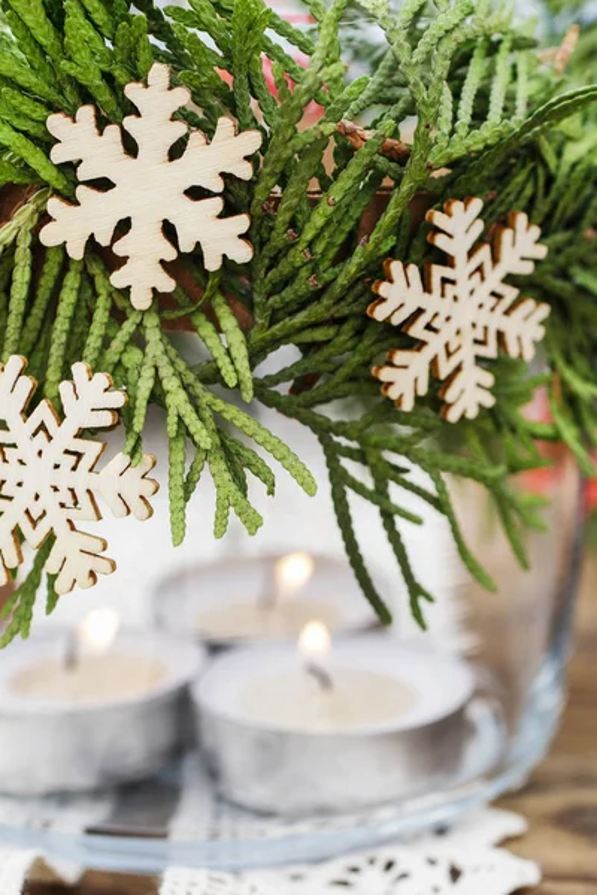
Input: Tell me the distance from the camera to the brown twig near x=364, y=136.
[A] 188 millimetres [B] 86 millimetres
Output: [A]
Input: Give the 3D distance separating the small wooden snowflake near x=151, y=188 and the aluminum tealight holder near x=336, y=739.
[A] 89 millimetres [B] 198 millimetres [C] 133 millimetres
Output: [A]
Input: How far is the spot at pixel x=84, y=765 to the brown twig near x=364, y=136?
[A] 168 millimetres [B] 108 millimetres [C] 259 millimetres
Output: [B]
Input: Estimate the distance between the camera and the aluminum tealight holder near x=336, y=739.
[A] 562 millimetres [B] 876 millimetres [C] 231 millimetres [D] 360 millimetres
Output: [C]
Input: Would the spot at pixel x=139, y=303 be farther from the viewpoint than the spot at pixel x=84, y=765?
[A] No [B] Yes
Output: [A]
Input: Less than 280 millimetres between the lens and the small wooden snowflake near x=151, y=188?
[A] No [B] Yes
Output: [B]
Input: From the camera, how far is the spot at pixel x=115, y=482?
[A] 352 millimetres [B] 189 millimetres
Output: [B]
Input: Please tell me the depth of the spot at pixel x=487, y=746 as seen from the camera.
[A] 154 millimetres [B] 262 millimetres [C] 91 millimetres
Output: [B]
